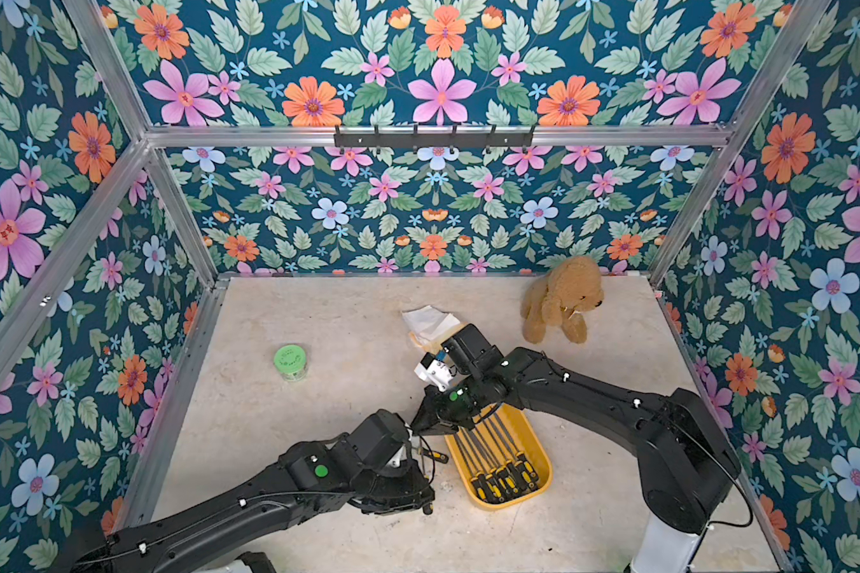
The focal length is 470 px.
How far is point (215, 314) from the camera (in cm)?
116.5
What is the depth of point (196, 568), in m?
0.472
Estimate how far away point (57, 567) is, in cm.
43.3
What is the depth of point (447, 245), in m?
1.194
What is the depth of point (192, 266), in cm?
120.5
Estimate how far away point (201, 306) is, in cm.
123.2
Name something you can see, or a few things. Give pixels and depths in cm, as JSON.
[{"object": "file tool eight", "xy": [442, 458], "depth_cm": 90.0}, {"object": "file tool one", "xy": [527, 469], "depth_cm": 88.5}, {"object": "file tool six", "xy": [489, 479], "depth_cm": 87.8}, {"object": "file tool four", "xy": [505, 476], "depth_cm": 86.9}, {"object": "file tool seven", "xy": [479, 477], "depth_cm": 87.7}, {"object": "file tool five", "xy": [495, 476], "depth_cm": 88.0}]
